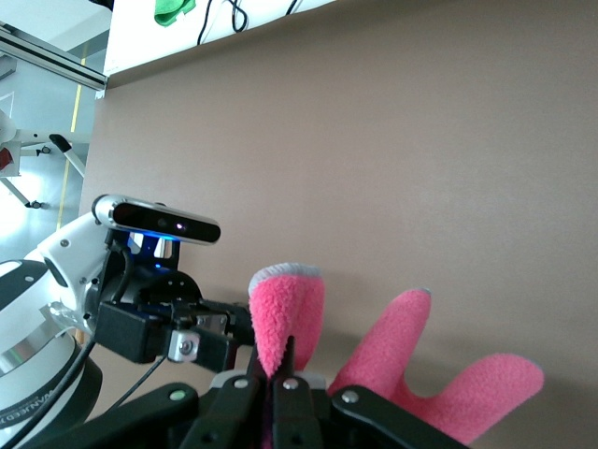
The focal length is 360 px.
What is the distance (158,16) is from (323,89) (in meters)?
0.548

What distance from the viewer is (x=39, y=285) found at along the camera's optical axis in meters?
0.327

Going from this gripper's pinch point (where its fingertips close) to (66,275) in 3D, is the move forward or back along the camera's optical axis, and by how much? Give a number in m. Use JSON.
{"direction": "forward", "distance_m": 0.139}

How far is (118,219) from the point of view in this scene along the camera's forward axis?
0.269 m

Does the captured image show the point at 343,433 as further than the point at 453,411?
No

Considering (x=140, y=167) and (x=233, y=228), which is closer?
(x=233, y=228)

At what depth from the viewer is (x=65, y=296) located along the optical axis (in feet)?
1.040

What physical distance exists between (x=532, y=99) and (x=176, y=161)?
65.4 centimetres

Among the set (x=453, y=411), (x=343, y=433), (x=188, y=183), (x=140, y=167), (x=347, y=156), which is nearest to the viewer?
(x=343, y=433)

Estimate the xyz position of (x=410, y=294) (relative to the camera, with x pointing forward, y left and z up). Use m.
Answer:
(0.196, -0.059, -0.037)

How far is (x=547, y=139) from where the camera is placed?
1.336 ft

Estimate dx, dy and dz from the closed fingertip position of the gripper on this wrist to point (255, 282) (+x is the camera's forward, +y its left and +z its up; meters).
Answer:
(0.007, 0.011, 0.033)

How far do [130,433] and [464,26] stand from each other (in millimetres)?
561

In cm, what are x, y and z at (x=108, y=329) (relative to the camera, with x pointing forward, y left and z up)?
(28.2, 15.1, -8.1)

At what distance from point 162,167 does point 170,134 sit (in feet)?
0.256

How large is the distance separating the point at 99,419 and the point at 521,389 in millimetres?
162

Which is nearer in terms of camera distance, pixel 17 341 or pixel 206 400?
pixel 206 400

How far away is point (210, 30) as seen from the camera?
2.528 ft

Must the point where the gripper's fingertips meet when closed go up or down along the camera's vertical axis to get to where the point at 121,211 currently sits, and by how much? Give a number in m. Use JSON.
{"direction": "up", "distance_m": 0.070}

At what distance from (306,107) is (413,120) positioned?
0.611 feet

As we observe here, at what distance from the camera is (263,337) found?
146 millimetres

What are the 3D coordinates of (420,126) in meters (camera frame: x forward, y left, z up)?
(0.491, -0.163, 0.135)

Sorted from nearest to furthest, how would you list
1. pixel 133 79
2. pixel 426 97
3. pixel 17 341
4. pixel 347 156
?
pixel 17 341
pixel 426 97
pixel 347 156
pixel 133 79

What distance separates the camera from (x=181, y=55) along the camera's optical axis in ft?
2.707

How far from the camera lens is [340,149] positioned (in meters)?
0.556

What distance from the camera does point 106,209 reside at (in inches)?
10.74

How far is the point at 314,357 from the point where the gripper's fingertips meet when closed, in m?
0.397
